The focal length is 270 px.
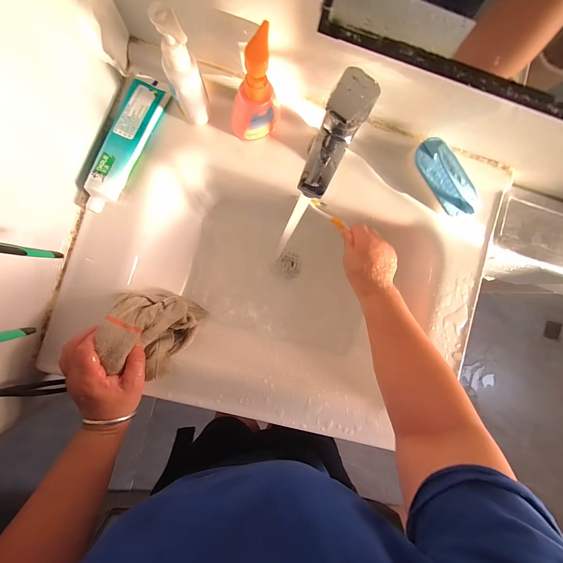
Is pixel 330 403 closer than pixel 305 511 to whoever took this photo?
No

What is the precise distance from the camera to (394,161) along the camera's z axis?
41.4cm

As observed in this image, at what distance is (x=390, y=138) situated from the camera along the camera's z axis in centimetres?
40.0

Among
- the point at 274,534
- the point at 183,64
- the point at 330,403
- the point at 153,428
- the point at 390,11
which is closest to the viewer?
the point at 274,534

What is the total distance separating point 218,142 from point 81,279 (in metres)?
0.278

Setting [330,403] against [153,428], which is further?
[153,428]

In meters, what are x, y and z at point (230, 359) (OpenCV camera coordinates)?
(-0.080, 0.122, 0.416)

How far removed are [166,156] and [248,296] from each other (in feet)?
0.870

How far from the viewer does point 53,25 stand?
0.261 m

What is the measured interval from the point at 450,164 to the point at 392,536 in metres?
0.415

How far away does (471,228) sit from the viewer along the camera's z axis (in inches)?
16.75

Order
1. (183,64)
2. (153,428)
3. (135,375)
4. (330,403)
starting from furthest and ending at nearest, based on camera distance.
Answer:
(153,428)
(330,403)
(135,375)
(183,64)

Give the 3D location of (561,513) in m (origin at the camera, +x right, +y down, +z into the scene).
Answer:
(1.419, 1.176, 1.348)

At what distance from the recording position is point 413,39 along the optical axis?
0.453 meters

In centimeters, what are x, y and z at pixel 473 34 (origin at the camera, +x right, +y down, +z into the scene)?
(26.3, -33.9, 36.5)

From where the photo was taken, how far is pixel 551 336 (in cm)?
127.8

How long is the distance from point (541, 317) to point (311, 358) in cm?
144.0

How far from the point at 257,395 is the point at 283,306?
176 millimetres

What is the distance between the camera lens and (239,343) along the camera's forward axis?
46.1 cm

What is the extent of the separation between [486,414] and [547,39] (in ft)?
4.830

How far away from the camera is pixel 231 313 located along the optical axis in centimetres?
50.0

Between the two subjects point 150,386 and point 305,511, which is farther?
point 150,386

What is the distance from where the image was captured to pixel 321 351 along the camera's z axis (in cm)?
49.8
